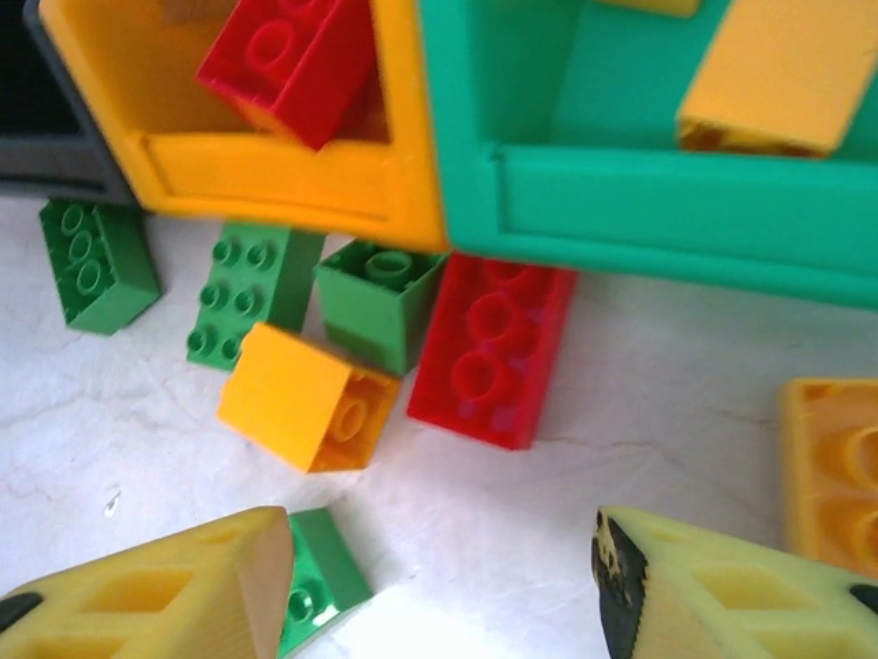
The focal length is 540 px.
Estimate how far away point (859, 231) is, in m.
0.10
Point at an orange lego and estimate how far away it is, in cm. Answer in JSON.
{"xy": [316, 408], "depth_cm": 14.8}
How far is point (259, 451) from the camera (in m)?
0.19
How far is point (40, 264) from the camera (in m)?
0.27
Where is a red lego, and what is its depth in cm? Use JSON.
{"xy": [501, 312], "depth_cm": 14.4}
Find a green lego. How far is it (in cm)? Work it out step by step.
Pixel: (99, 254)
Endpoints: (54, 274), (147, 250)
Size in the image = √((147 − 54)² + (274 − 250)²) = 96 px
Real size ≈ 3.8 cm
Distance = focal length × real size ÷ size in the image = 540 × 3.8 ÷ 96 = 21.4 cm
